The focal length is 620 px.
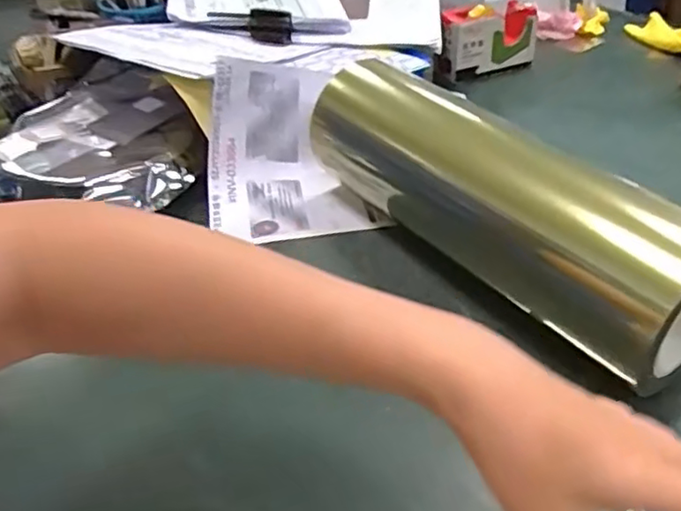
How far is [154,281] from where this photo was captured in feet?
0.870

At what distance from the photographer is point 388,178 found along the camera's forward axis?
22.72 inches

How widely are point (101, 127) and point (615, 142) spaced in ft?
1.827

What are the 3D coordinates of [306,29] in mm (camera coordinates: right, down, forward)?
(-39, -276, 778)

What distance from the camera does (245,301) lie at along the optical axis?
10.37 inches

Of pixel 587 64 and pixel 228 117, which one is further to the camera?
pixel 587 64

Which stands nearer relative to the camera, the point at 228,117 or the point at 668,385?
the point at 668,385

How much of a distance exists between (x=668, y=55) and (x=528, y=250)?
59.2cm

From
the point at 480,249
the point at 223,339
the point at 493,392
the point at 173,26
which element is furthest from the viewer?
the point at 173,26

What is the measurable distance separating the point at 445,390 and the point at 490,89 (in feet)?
2.146

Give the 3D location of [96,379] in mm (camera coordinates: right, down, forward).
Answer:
(-154, 79, 408)

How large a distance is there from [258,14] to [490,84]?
1.015ft

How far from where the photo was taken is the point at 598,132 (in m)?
0.699

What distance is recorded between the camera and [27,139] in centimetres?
63.7

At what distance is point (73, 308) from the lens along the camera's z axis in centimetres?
26.7

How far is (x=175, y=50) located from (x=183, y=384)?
0.405 metres

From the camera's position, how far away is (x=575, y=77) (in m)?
0.815

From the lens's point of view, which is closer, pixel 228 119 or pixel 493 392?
pixel 493 392

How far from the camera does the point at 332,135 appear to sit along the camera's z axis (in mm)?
585

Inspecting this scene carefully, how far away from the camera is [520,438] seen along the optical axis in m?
0.237

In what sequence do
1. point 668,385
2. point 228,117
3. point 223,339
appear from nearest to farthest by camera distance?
1. point 223,339
2. point 668,385
3. point 228,117

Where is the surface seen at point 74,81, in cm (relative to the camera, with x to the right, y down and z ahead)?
(-30.2, -19.8, 75.1)

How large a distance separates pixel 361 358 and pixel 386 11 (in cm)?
66.5
